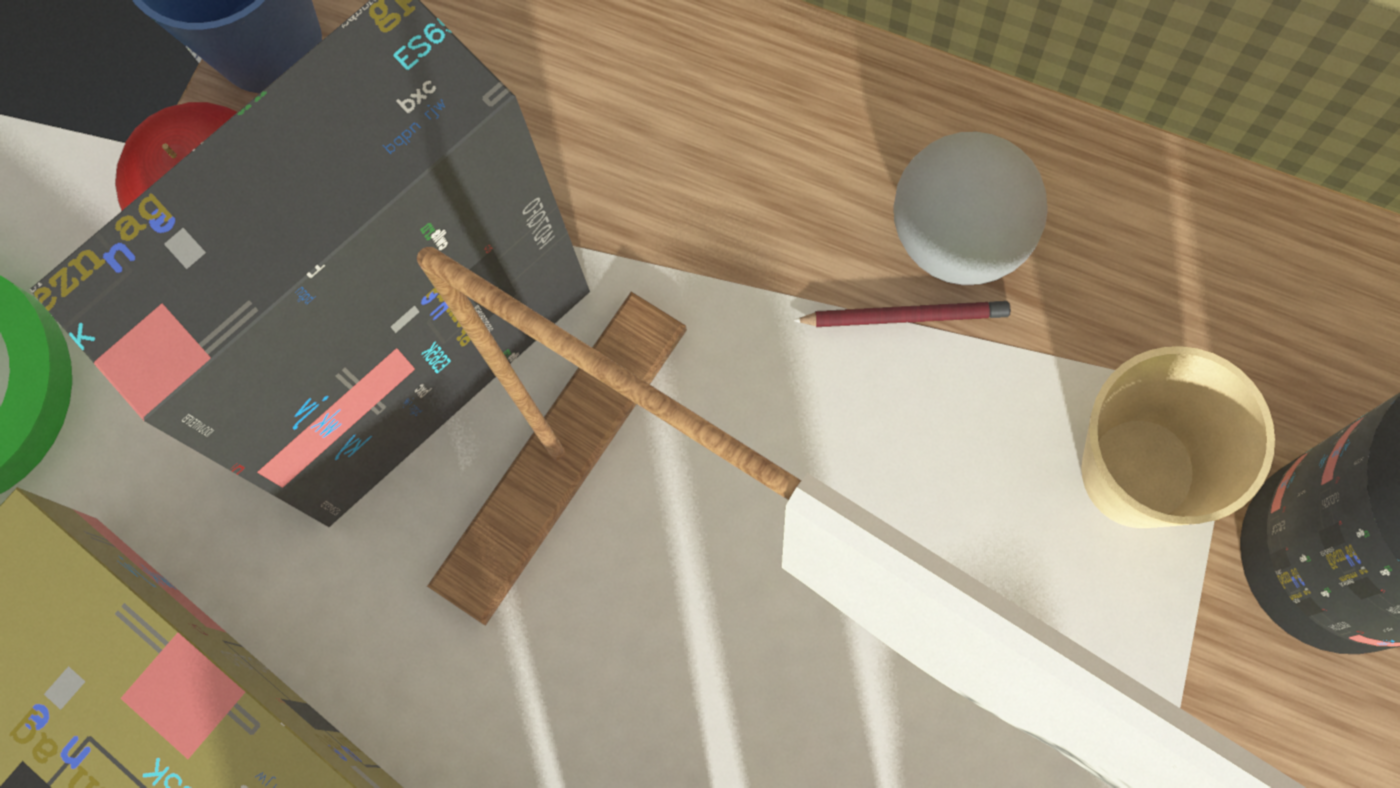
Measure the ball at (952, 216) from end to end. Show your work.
Real size ≈ 6.4 cm
Opposite edges: (902, 242), (1039, 173)
Size in pixels = √((1039 − 902)² + (242 − 173)²) = 153 px
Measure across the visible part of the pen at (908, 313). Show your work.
Real size ≈ 9.7 cm
Opposite edges: (794, 320), (1010, 308)
Size in pixels = √((1010 − 794)² + (320 − 308)²) = 216 px
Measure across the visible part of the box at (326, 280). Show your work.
Real size ≈ 15.8 cm
Opposite edges: (157, 427), (521, 111)
Size in pixels = √((521 − 157)² + (427 − 111)²) = 482 px
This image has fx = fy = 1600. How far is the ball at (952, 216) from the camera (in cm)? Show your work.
Depth = focal length × real size / size in pixels = 1600 × 6.4 / 153 = 66.9 cm
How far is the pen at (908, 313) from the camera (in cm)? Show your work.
Depth = focal length × real size / size in pixels = 1600 × 9.7 / 216 = 71.9 cm
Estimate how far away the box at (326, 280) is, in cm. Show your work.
Depth = focal length × real size / size in pixels = 1600 × 15.8 / 482 = 52.4 cm
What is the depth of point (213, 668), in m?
0.62
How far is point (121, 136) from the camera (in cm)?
125.6
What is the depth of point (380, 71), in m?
0.53
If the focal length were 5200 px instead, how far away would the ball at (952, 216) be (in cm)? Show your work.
Depth = focal length × real size / size in pixels = 5200 × 6.4 / 153 = 217.5 cm
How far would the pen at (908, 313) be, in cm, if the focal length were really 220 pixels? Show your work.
Depth = focal length × real size / size in pixels = 220 × 9.7 / 216 = 9.9 cm
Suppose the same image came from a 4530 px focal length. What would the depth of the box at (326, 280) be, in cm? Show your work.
Depth = focal length × real size / size in pixels = 4530 × 15.8 / 482 = 148.5 cm
